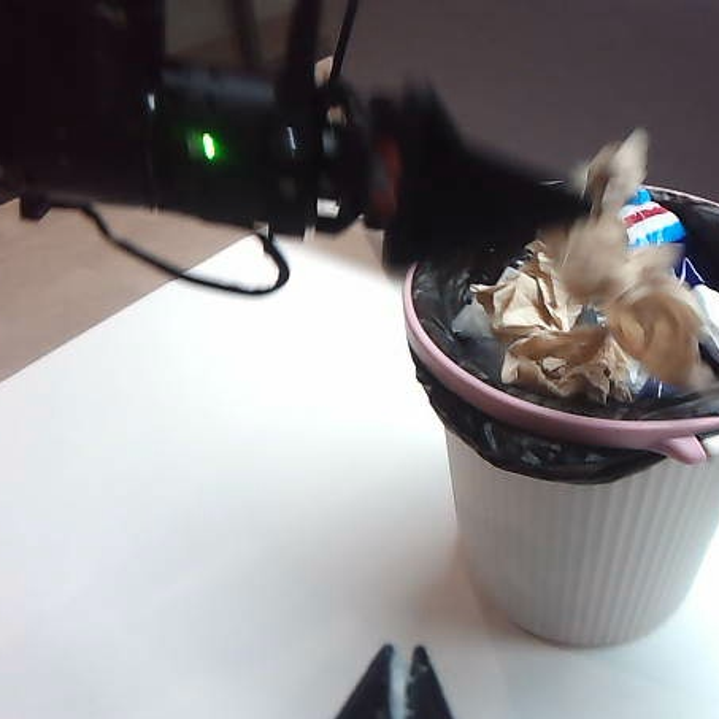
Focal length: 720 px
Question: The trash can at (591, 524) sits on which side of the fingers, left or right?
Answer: right

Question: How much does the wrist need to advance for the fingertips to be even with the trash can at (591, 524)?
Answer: approx. 24.6 cm

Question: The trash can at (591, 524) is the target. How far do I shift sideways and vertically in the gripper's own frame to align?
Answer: right 7.5 cm, down 20.3 cm

